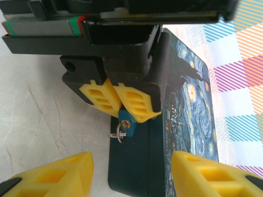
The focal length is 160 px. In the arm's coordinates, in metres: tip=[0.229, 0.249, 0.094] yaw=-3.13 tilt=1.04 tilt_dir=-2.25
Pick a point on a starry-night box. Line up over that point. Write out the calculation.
Starry-night box: at (189, 102)
Where the gripper would land: (65, 154)
Error right in the image ≈ 0.099 m
Error up in the image ≈ 0.053 m
Image right, in the arm's axes = (cos(yaw), sin(yaw)) = (cos(-3.13), sin(-3.13)) = (-1.000, -0.012)
Image up, in the arm's axes = (-sin(yaw), cos(yaw)) = (0.012, -1.000)
Move = error right * image right + error up * image up = 0.099 * (-1.000, -0.012) + 0.053 * (0.012, -1.000) = (-0.098, -0.054) m
Target = tip + move = (0.229, 0.249) + (-0.098, -0.054) = (0.131, 0.195) m
Distance to move = sqrt((-0.098)^2 + (-0.054)^2) = 0.112 m
Lined up before moving (within 0.02 m)? 0.112 >= 0.02, so no
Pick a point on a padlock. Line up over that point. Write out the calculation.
Padlock: at (130, 128)
Where the gripper would land: (65, 154)
Error right in the image ≈ 0.019 m
Error up in the image ≈ 0.021 m
Image right, in the arm's axes = (cos(yaw), sin(yaw)) = (cos(-3.13), sin(-3.13)) = (-1.000, -0.012)
Image up, in the arm's axes = (-sin(yaw), cos(yaw)) = (0.012, -1.000)
Move = error right * image right + error up * image up = 0.019 * (-1.000, -0.012) + 0.021 * (0.012, -1.000) = (-0.019, -0.021) m
Target = tip + move = (0.229, 0.249) + (-0.019, -0.021) = (0.210, 0.228) m
Distance to move = sqrt((-0.019)^2 + (-0.021)^2) = 0.028 m
Lined up before moving (within 0.02 m)? 0.028 >= 0.02, so no
